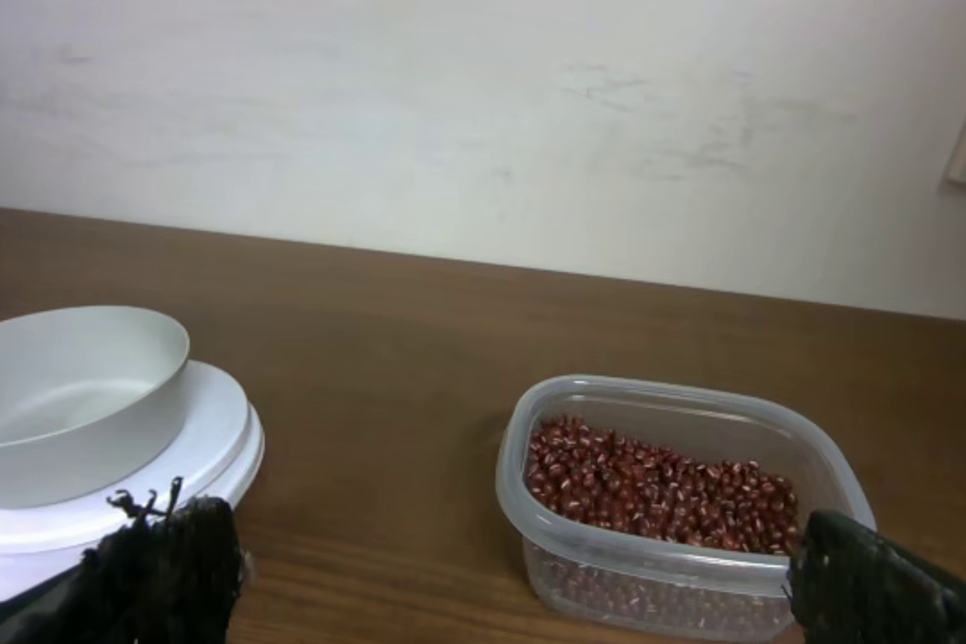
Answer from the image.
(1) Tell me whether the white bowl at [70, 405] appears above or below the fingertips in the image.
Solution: above
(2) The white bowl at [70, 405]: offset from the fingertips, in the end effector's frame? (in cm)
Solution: 25.1 centimetres to the left, 10.2 centimetres down, 19.4 centimetres forward
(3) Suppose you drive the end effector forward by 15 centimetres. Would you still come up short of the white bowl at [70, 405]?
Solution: yes
